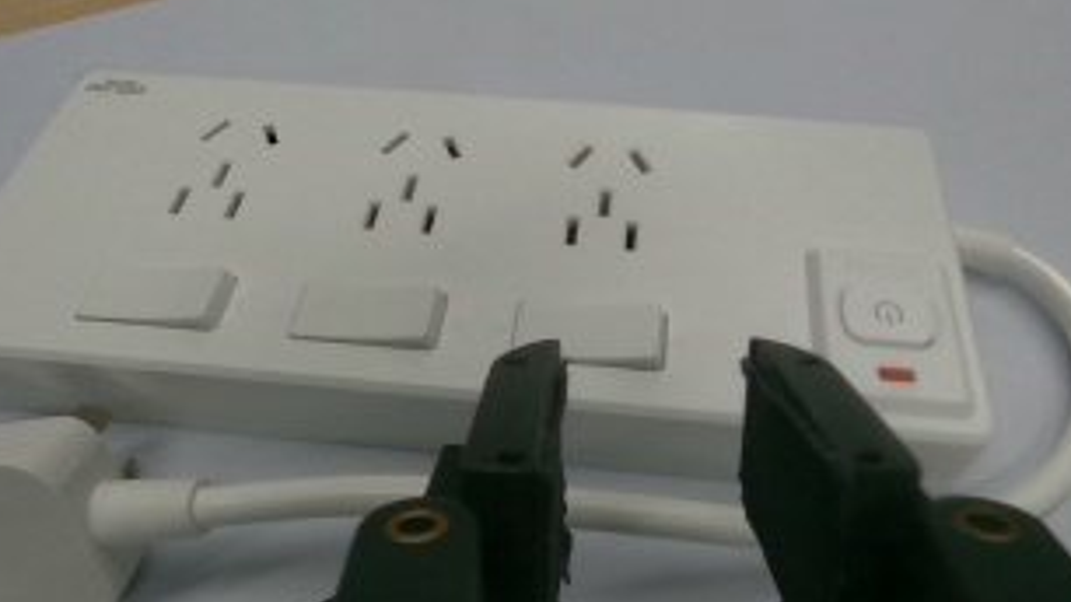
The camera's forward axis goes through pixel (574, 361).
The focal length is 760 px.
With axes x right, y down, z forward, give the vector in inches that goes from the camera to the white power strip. -2.6, -0.9, 6.3
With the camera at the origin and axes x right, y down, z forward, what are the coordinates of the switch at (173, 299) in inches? -3.1, -0.5, 5.9
